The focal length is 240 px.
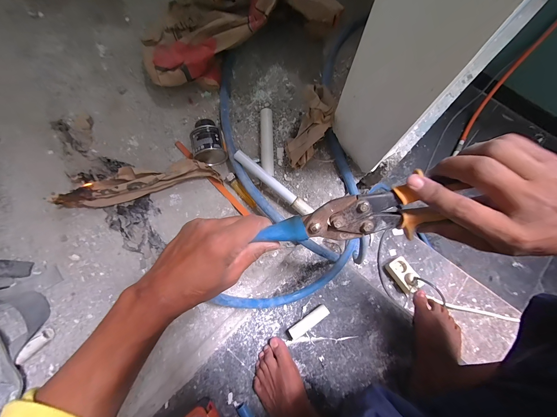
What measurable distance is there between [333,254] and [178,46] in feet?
1.775

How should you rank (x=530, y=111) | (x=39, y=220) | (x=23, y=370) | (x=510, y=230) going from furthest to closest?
(x=530, y=111)
(x=39, y=220)
(x=23, y=370)
(x=510, y=230)

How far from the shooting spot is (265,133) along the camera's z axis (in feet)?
1.608

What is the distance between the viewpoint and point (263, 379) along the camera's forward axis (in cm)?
49.6

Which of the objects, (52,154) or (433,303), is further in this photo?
(433,303)

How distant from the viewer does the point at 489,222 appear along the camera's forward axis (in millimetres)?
194

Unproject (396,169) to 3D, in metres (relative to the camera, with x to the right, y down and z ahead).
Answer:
(0.544, -0.180, 1.089)

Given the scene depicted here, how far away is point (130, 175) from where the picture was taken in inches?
17.90

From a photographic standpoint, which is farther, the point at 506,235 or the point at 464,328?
the point at 464,328

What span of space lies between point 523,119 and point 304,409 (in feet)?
5.090

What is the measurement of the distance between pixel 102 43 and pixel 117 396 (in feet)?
2.409

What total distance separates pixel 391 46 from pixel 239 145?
0.323m

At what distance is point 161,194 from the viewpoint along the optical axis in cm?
47.6

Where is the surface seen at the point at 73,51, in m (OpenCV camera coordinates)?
(-0.494, -0.378, 0.567)

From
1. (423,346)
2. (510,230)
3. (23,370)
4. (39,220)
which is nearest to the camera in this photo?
(510,230)

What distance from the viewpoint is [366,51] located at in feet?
0.987

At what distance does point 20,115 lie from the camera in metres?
0.521

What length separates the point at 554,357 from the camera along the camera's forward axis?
269 millimetres

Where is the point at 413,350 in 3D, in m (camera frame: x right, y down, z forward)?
(0.305, 0.321, 0.533)

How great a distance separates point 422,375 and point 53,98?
1.018m

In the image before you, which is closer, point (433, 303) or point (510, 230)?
point (510, 230)

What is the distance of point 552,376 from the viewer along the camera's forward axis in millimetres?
264

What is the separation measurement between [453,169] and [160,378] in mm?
521
